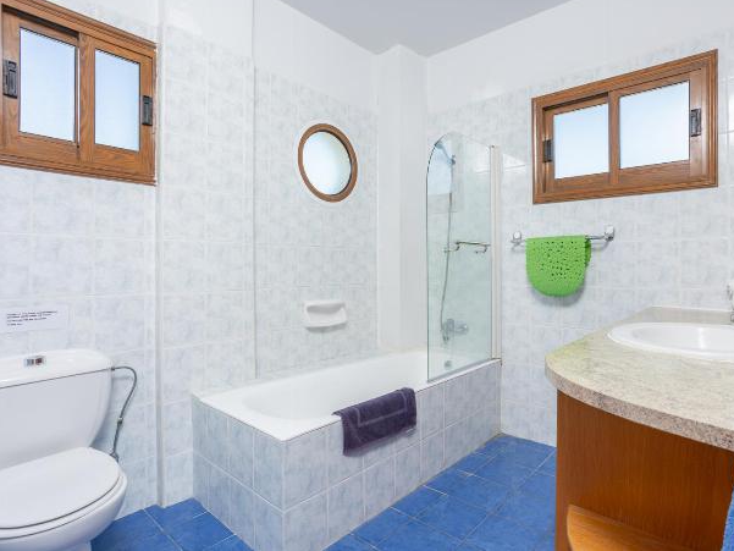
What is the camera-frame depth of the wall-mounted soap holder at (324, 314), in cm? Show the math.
Edges: (302, 316), (347, 313)
Real size parallel to the image plane ≈ 29.2 cm
Size in the image = √((347 - 302)² + (316 - 313)²) = 45 px
Focal length ≈ 420 px
Distance from the camera = focal length · real size / size in the image = 420 · 29.2 / 45 = 272.5 cm
